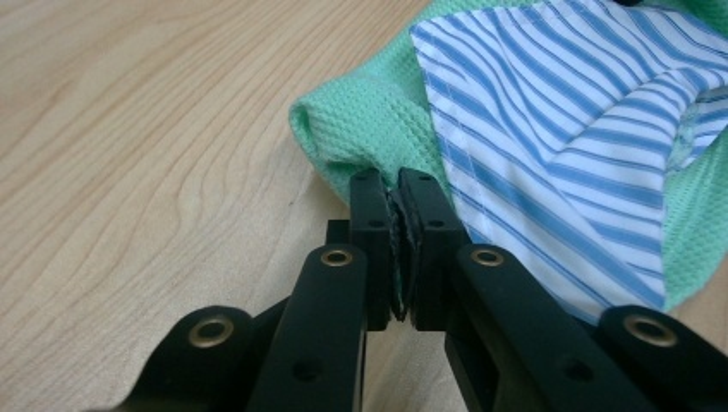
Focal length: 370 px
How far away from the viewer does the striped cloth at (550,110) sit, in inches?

The distance from the camera to the striped cloth at (550,110) is 5 in.

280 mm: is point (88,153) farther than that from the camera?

No.

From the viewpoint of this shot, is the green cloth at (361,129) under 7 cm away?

No.

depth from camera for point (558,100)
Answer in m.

The distance from the camera to point (558,100) is 0.13 m.

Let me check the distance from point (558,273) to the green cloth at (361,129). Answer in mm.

The straight-line distance between point (558,273) and the green cloth at (361,129) is 60 mm.

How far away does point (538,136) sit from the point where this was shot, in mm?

Point (538,136) is at a depth of 120 mm.

